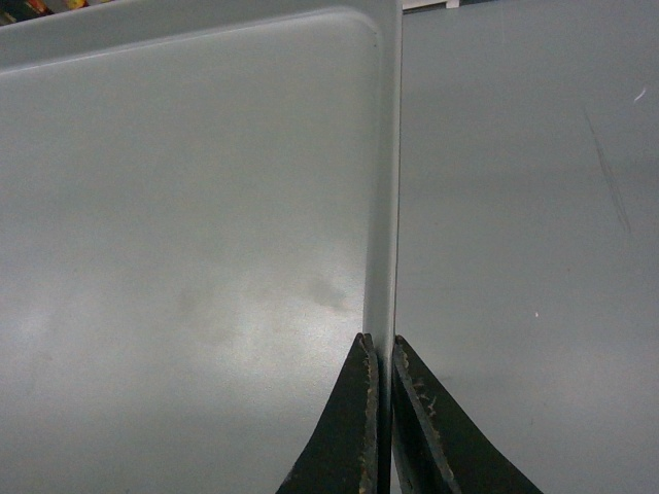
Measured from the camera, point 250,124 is 15.1 cm away.
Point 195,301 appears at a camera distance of 12.3 cm.
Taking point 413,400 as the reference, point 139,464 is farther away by 3.7 cm.
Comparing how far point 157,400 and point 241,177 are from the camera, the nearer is point 157,400.
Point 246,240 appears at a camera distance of 12.8 cm.
